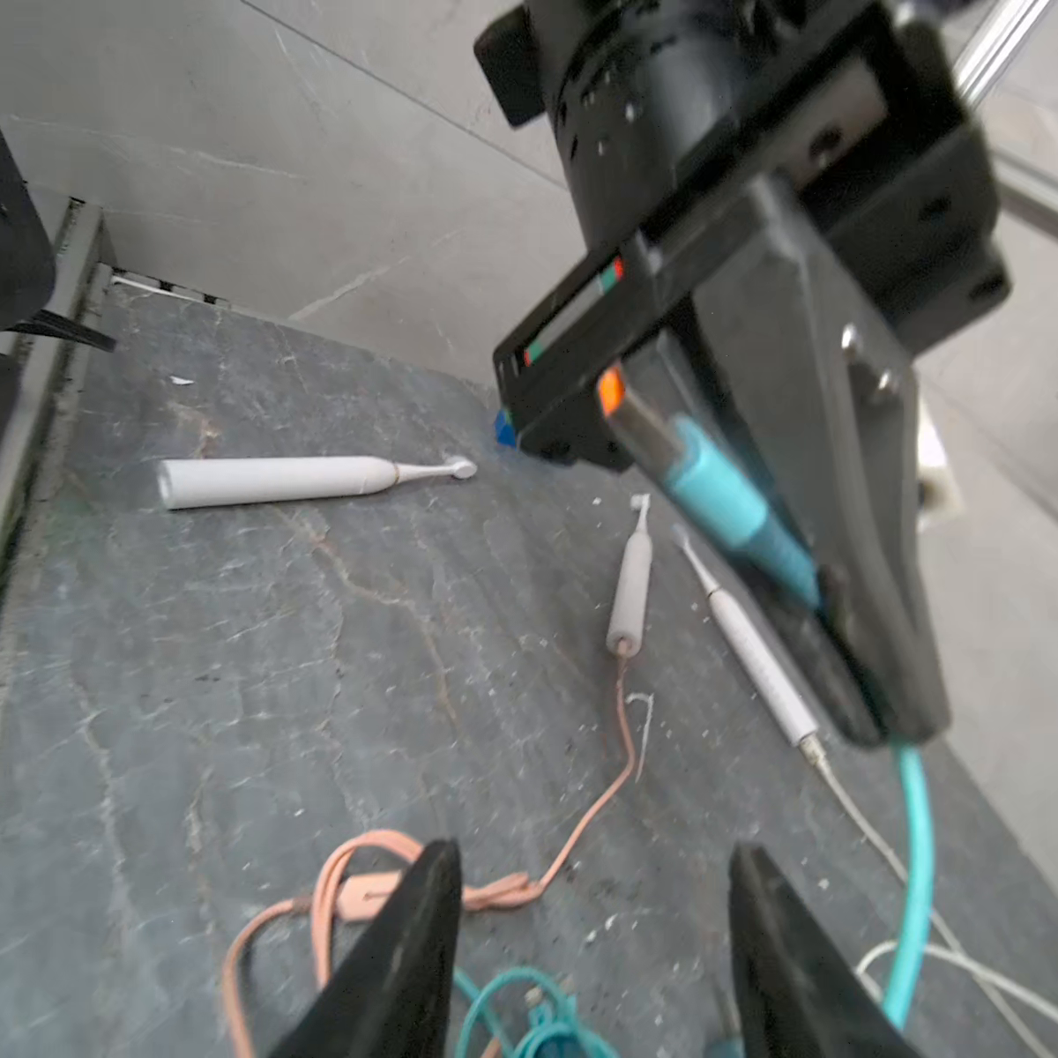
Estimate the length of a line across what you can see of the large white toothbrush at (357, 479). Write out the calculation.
True size ~ 20.2 cm
Edge pixels: (159, 485), (471, 477)
Size in the image = sqrt((471 - 159)**2 + (485 - 477)**2) = 312 px
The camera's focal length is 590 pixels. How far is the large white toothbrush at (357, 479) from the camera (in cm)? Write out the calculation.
Distance = focal length * true size / size in the image = 590 * 20.2 / 312 = 38.2 cm
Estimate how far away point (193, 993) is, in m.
0.200
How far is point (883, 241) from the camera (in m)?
0.113
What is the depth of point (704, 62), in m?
0.124
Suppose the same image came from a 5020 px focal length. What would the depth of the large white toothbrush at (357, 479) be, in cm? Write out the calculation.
Distance = focal length * true size / size in the image = 5020 * 20.2 / 312 = 325.0 cm
